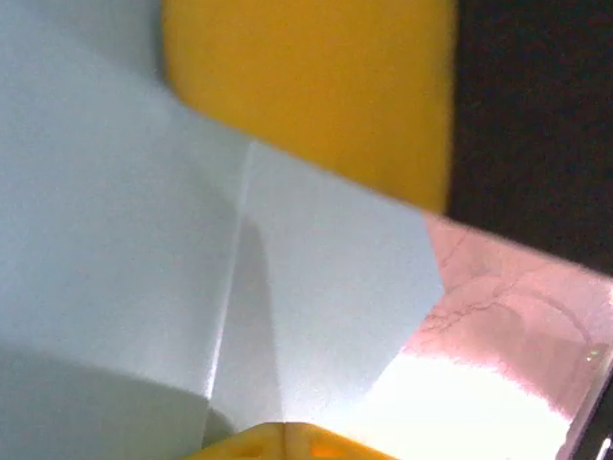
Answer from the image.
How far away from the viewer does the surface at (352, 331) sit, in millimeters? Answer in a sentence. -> The camera sees the surface at (352, 331) at a depth of 110 millimeters.
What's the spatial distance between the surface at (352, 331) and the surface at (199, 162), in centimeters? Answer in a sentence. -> The real-world distance between the surface at (352, 331) and the surface at (199, 162) is approximately 5.3 centimeters.
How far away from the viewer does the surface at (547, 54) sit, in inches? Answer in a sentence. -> The distance from the camera to the surface at (547, 54) is 1.7 inches.
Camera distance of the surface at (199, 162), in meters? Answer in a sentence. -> In this image, the depth of the surface at (199, 162) is roughly 0.075 meters.
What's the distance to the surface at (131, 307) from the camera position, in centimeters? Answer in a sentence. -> The range from the camera to the surface at (131, 307) is 6.9 centimeters.
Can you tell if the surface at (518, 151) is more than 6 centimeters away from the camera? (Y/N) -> N
